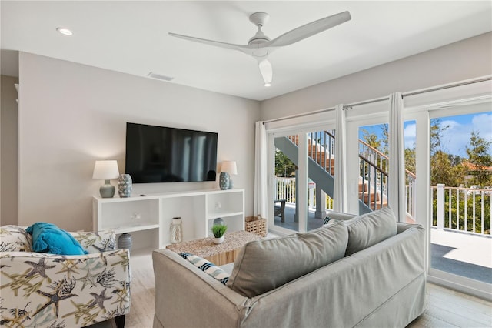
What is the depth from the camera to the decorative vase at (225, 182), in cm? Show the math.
Edge pixels: (224, 172), (224, 190)
Physical size parallel to the image plane ≈ 30.2 cm
Size in the image = 190 - 172 = 18 px
Focal length ≈ 250 px
Distance from the camera = focal length * physical size / size in the image = 250 * 30.2 / 18 = 419.4 cm
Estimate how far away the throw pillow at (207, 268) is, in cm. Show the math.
Edge pixels: (180, 252), (227, 281)
Physical size parallel to the image plane ≈ 29.6 cm
Size in the image = sqrt((227 - 180)^2 + (281 - 252)^2) = 55 px
Distance from the camera = focal length * physical size / size in the image = 250 * 29.6 / 55 = 134.5 cm
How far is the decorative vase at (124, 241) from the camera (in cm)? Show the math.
Edge pixels: (124, 233), (124, 249)
Physical size parallel to the image plane ≈ 20.9 cm
Size in the image = 249 - 233 = 16 px
Distance from the camera = focal length * physical size / size in the image = 250 * 20.9 / 16 = 326.6 cm
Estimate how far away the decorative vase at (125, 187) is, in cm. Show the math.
Edge pixels: (125, 173), (125, 197)
Physical size parallel to the image plane ≈ 30.6 cm
Size in the image = 197 - 173 = 24 px
Distance from the camera = focal length * physical size / size in the image = 250 * 30.6 / 24 = 318.8 cm
